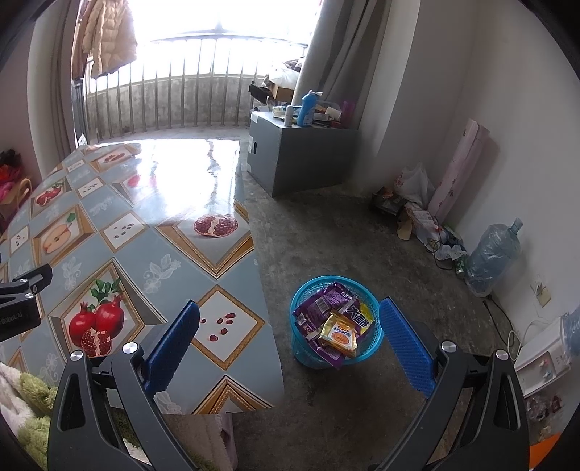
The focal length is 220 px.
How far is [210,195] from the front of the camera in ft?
1.15

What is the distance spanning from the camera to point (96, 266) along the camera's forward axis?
0.21m

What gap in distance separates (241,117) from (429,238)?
210.2 cm

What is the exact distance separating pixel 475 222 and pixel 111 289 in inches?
65.97

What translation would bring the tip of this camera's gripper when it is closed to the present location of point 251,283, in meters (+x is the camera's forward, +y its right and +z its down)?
(0.114, -0.042, 0.013)

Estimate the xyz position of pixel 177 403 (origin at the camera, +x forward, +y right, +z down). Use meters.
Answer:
(0.133, -0.093, 0.138)

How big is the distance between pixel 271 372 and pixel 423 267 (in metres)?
1.09

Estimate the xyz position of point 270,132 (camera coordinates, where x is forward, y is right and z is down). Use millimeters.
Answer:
(1028, -87, -540)

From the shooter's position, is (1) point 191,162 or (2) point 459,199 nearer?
(1) point 191,162

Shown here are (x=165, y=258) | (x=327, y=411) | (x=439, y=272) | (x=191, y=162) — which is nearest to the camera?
(x=165, y=258)

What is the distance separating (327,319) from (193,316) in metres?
0.45

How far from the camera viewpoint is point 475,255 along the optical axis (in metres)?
0.94

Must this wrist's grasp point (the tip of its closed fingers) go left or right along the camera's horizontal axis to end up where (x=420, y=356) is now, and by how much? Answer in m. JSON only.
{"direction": "right", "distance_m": 0.050}

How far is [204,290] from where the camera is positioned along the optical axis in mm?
224

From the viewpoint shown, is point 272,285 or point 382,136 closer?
point 272,285

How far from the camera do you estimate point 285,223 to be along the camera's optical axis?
1.07 meters

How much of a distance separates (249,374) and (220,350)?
35 millimetres

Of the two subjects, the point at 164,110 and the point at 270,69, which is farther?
the point at 164,110

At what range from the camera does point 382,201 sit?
1.20 metres

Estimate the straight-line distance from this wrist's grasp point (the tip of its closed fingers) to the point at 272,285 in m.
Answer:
0.69

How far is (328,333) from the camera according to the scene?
0.47m

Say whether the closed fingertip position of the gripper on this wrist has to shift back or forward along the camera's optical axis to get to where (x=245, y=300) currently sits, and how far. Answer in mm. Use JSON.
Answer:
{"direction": "forward", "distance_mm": 97}

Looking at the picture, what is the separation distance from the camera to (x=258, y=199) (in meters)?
1.18

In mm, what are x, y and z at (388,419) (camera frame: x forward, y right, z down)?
(477, 318, 565)

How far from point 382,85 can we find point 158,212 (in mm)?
1381

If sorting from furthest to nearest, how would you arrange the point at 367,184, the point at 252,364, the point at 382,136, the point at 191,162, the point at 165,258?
the point at 367,184, the point at 382,136, the point at 191,162, the point at 165,258, the point at 252,364

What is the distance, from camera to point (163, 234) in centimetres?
26.9
